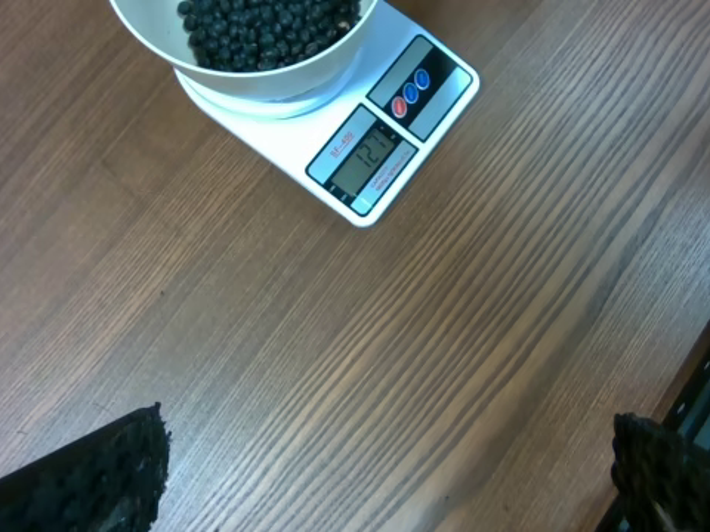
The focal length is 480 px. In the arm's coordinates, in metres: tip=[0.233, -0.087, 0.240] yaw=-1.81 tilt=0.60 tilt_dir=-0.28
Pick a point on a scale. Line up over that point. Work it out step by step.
Scale: at (348, 135)
Where the gripper would land: (390, 366)
Gap right in the picture ≈ -0.032 m
Gap up in the picture ≈ 0.163 m
Picture right, in the arm's axes = (cos(yaw), sin(yaw)) = (cos(-1.81), sin(-1.81)) = (-0.237, -0.972)
Picture up, in the arm's axes = (-sin(yaw), cos(yaw)) = (0.972, -0.237)
Move = gap right × picture right + gap up × picture up = -0.032 × (-0.237, -0.972) + 0.163 × (0.972, -0.237) = (0.166, -0.008) m
New position = tip + move = (0.233, -0.087) + (0.166, -0.008) = (0.399, -0.095) m
Distance to move = √(0.166² + (-0.008)²) = 0.166 m
Already lined up (within 0.02 m)? 0.166 ≥ 0.02, so no
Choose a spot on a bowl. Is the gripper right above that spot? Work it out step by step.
Bowl: at (296, 74)
Where the gripper would land: (390, 366)
Gap right in the picture ≈ -0.056 m
Gap up in the picture ≈ 0.169 m
Picture right, in the arm's axes = (cos(yaw), sin(yaw)) = (cos(-1.81), sin(-1.81)) = (-0.237, -0.972)
Picture up, in the arm's axes = (-sin(yaw), cos(yaw)) = (0.972, -0.237)
Move = gap right × picture right + gap up × picture up = -0.056 × (-0.237, -0.972) + 0.169 × (0.972, -0.237) = (0.178, 0.014) m
New position = tip + move = (0.233, -0.087) + (0.178, 0.014) = (0.411, -0.073) m
Distance to move = √(0.178² + 0.014²) = 0.179 m
Lined up (within 0.02 m)? 0.179 ≥ 0.02, so no
